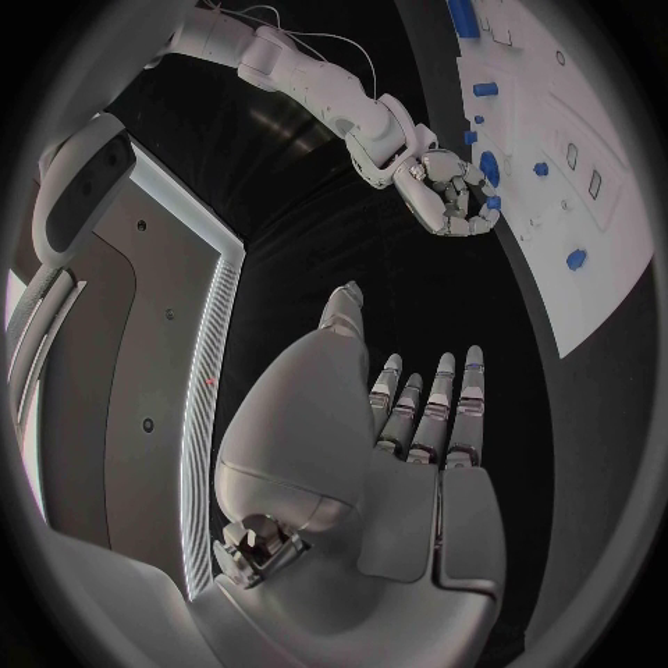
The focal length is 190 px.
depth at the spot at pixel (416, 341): 24 in
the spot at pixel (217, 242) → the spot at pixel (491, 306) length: 76 in
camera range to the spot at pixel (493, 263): 20 in
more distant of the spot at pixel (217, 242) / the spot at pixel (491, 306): the spot at pixel (217, 242)
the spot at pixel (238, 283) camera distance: 61 in
